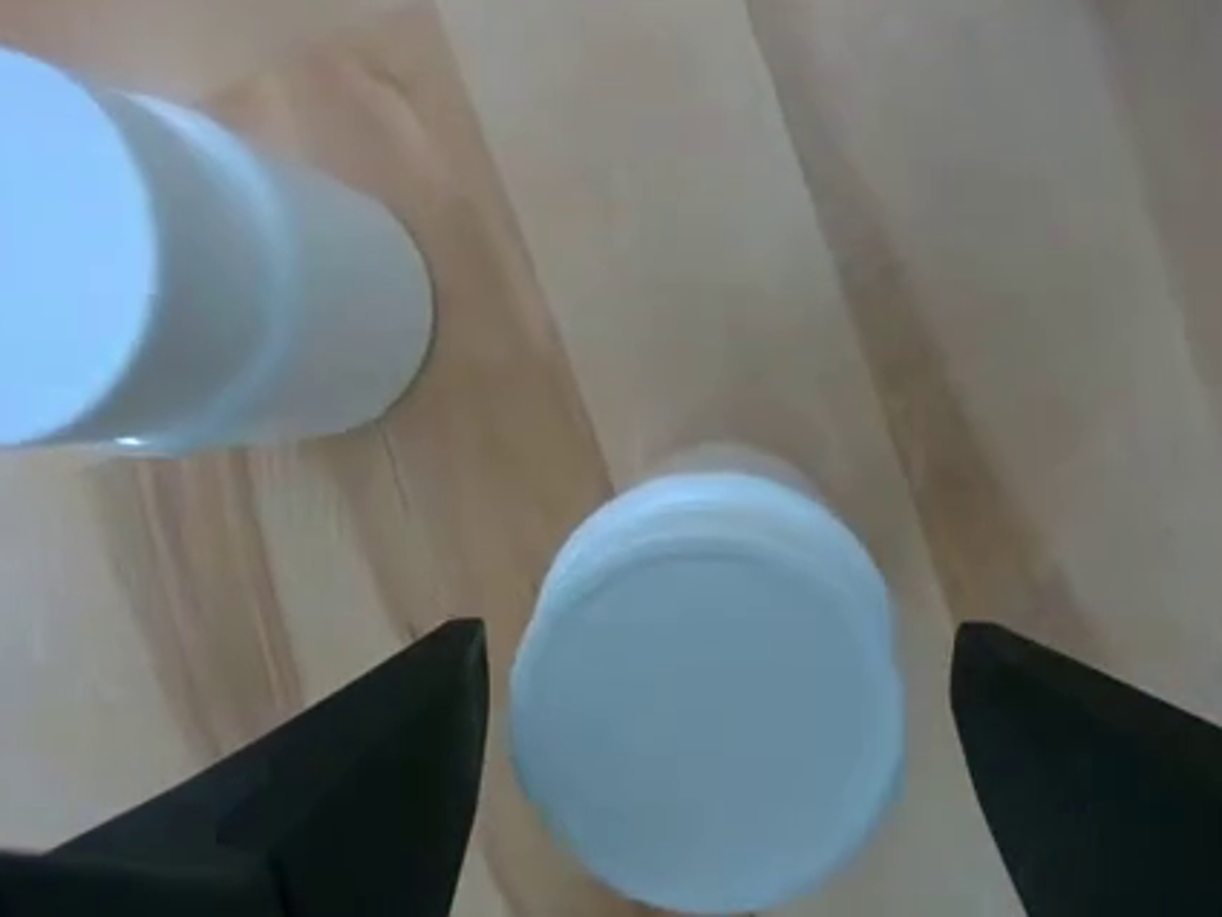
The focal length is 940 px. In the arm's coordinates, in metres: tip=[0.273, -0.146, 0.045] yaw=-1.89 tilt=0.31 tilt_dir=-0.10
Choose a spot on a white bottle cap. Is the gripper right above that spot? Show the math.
White bottle cap: at (704, 679)
Going straight down, the gripper lands at: (725, 662)
Offset right in the picture ~ -0.002 m
Offset up in the picture ~ 0.005 m
Picture right, in the arm's axes = (cos(yaw), sin(yaw)) = (cos(-1.89), sin(-1.89)) = (-0.314, -0.949)
Picture up, in the arm's axes = (-sin(yaw), cos(yaw)) = (0.949, -0.314)
Move = offset right * picture right + offset up * picture up = -0.002 * (-0.314, -0.949) + 0.005 * (0.949, -0.314) = (0.005, 0.000) m
New position = tip + move = (0.273, -0.146) + (0.005, 0.000) = (0.278, -0.146) m
Length of the move = sqrt(0.005**2 + 0.000**2) = 0.005 m
Lined up (within 0.02 m)? 0.005 < 0.02, so yes
